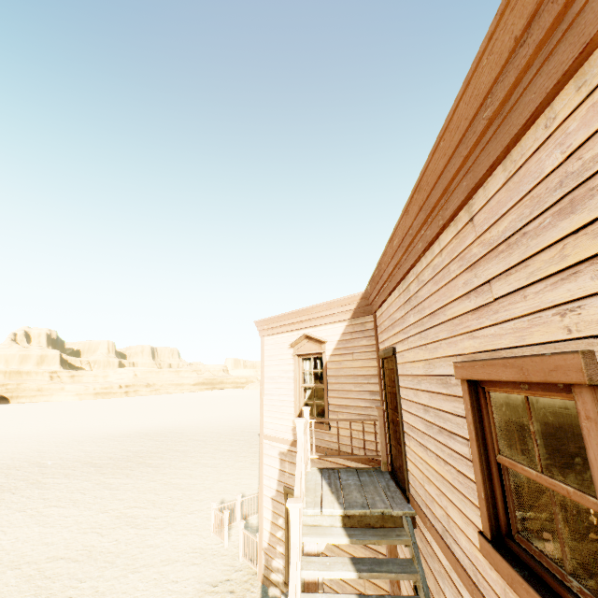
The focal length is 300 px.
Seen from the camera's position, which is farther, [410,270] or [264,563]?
[264,563]

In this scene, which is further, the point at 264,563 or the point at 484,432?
the point at 264,563

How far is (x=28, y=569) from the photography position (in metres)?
8.79

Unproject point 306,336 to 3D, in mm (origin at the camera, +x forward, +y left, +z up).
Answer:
(7965, -187, -1008)

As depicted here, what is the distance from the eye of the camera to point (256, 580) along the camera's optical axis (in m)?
8.09

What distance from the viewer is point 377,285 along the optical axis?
5355mm

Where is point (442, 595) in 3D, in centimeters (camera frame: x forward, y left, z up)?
(312, -150, -310)

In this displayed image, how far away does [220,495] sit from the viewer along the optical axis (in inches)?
547

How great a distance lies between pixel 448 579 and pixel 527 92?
4089mm

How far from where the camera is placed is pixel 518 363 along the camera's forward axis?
166cm

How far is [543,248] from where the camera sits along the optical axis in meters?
1.51

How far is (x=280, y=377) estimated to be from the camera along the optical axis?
8.64 m

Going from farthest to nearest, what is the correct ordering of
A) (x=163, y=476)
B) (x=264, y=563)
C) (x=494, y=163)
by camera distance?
1. (x=163, y=476)
2. (x=264, y=563)
3. (x=494, y=163)

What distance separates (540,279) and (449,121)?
127 cm

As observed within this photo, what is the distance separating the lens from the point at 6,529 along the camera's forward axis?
11.2 metres

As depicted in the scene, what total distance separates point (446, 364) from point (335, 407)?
458 cm

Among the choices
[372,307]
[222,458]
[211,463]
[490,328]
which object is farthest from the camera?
[222,458]

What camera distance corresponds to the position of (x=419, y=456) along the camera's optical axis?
3725 mm

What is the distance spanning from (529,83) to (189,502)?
1662 cm

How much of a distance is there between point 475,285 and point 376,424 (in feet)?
15.4

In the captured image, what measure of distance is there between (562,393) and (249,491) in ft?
52.2

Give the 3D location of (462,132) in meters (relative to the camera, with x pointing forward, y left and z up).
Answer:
(2.00, -1.10, 1.12)

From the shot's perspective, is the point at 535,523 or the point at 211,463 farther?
the point at 211,463
